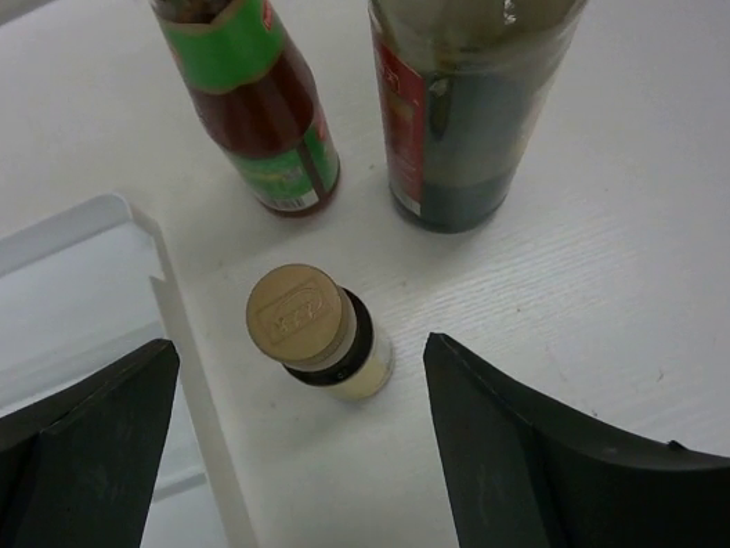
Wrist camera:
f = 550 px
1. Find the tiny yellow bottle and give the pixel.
(329, 336)
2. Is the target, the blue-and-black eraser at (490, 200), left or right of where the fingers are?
Not in frame.
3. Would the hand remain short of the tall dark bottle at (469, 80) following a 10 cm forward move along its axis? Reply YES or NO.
NO.
